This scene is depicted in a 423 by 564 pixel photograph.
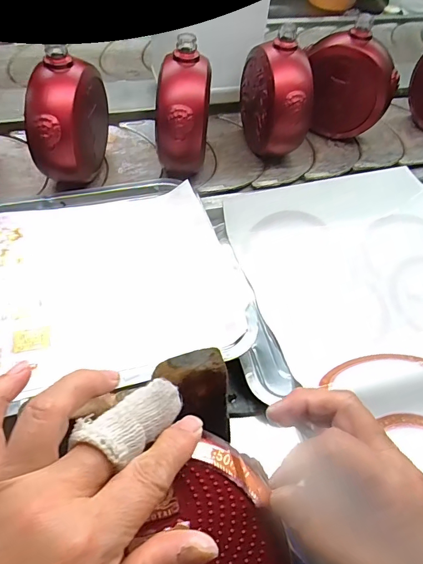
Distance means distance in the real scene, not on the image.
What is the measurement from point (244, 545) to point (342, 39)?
616mm

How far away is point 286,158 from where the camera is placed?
0.599 metres

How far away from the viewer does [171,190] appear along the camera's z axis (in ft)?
1.601

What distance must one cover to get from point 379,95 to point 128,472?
58.3 cm

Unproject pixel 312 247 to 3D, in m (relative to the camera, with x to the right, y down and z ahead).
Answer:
(0.129, -0.043, 0.523)

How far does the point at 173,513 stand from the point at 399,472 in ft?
0.376

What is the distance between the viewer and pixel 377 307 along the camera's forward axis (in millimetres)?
471

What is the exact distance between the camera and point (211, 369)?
253 millimetres

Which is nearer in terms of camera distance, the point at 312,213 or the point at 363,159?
the point at 312,213

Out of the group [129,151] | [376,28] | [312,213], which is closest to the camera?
[312,213]

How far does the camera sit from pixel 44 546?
0.486 ft

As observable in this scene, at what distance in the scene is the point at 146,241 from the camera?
44.8 centimetres

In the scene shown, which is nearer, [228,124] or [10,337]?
[10,337]

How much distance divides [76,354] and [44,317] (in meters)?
0.053

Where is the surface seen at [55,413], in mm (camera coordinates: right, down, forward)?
(-67, 57, 178)

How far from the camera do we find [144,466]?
187mm

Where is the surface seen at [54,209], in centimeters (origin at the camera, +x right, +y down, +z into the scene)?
(-17.8, -8.3, 46.6)

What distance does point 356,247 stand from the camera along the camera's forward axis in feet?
1.709

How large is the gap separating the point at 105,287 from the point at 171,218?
11.1 centimetres

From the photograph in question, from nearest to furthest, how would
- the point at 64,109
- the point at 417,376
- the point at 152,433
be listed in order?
the point at 152,433 → the point at 417,376 → the point at 64,109

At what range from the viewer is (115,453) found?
18.0 cm

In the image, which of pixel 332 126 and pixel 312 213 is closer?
pixel 312 213

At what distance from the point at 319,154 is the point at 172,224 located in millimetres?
291
